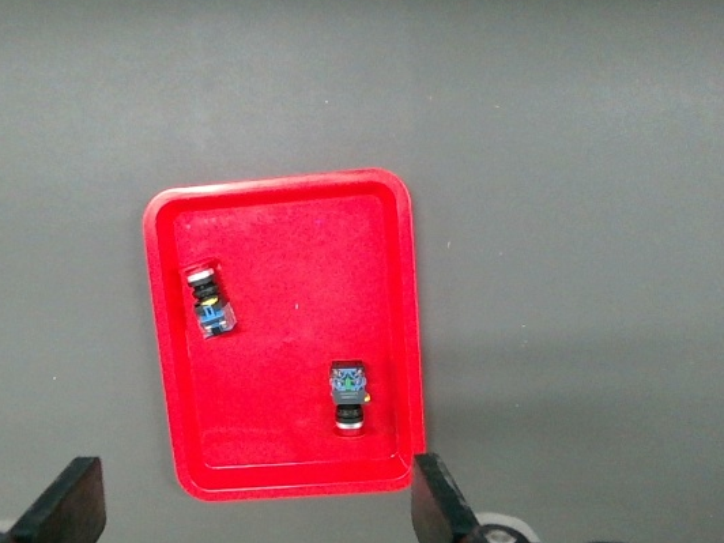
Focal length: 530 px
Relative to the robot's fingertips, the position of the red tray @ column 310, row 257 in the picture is higher.
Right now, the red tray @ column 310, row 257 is 39.8 centimeters from the gripper tips.
